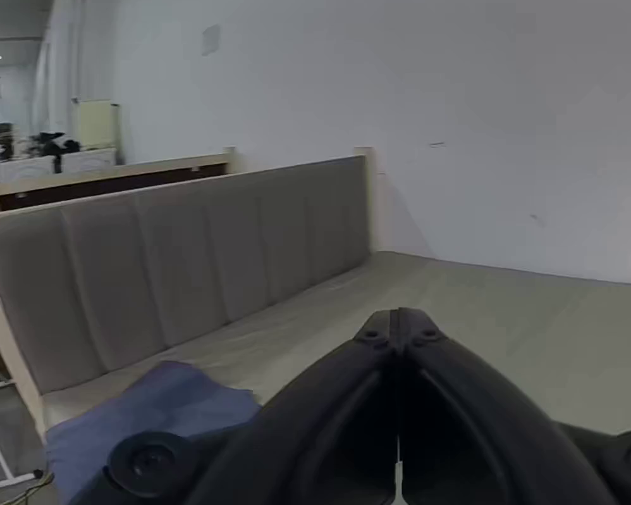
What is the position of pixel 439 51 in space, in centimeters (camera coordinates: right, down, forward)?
(37.9, -62.6, 95.2)

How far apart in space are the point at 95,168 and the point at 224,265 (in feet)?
10.40

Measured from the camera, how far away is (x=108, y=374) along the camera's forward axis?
71.0 cm

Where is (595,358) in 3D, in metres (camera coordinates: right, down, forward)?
(0.521, 0.245, 0.548)

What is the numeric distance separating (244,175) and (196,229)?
18.6cm

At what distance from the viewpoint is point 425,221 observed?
1195 mm

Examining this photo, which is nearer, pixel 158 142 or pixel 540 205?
pixel 540 205

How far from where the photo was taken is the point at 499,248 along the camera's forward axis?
1.03 metres

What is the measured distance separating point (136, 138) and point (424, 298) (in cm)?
317.6

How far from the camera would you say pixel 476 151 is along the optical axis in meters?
0.98

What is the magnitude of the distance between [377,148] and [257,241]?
587mm

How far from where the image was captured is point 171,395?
0.62 meters

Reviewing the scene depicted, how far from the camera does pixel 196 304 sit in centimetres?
84.8

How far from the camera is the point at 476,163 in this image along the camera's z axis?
99.8 centimetres

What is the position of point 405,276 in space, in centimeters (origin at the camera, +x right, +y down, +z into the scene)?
(27.5, 8.0, 109.7)

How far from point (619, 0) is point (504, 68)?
40.5cm

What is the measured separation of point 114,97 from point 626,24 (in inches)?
175.43

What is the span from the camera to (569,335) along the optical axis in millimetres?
643

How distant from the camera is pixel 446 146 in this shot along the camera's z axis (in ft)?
3.44

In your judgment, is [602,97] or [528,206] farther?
[528,206]

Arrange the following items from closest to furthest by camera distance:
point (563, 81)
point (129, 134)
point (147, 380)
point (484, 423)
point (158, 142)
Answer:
point (484, 423) → point (147, 380) → point (563, 81) → point (158, 142) → point (129, 134)

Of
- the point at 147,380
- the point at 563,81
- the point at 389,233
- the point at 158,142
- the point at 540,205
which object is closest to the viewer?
the point at 147,380

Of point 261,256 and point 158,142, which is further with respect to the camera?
point 158,142
